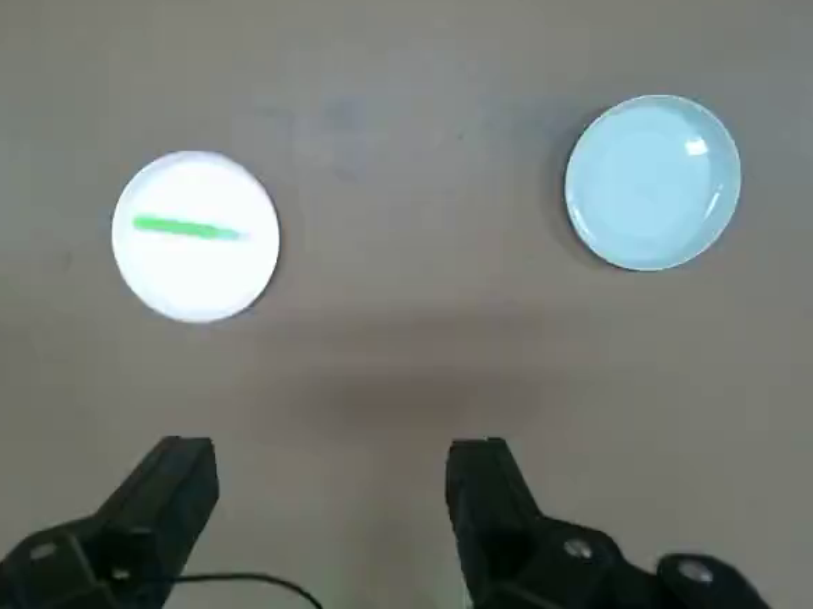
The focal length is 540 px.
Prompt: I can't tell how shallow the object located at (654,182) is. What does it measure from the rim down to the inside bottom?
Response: Approximately 1.3 cm

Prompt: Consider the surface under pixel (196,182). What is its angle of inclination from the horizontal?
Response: Approximately 3°

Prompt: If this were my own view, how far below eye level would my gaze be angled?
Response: Approximately 80°

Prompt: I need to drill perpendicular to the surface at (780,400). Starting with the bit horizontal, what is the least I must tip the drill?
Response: Approximately 90°

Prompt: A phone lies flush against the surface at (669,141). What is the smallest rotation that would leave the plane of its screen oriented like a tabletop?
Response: Approximately 3°

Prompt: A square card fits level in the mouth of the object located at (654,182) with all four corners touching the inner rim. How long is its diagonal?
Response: Approximately 17.1 cm

